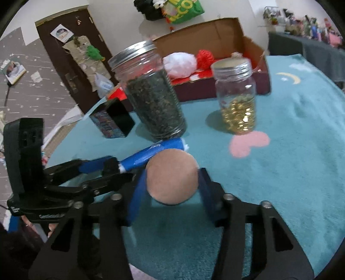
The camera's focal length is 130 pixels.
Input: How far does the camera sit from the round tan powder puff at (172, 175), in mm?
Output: approximately 113 mm
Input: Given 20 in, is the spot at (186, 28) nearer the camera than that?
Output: yep
